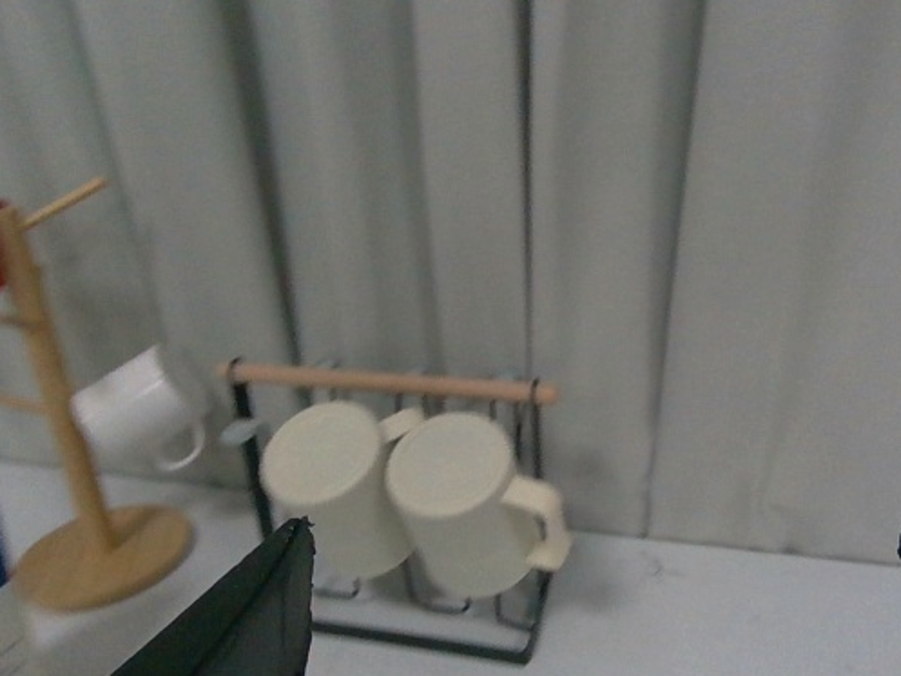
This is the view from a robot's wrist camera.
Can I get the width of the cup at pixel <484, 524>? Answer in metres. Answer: 0.075 m
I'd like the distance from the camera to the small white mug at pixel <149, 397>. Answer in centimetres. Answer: 52.4 cm
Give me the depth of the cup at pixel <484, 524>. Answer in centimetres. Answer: 41.0 cm
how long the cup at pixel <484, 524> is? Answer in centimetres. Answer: 11.8 cm
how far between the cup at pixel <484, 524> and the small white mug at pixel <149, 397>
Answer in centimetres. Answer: 28.3 cm
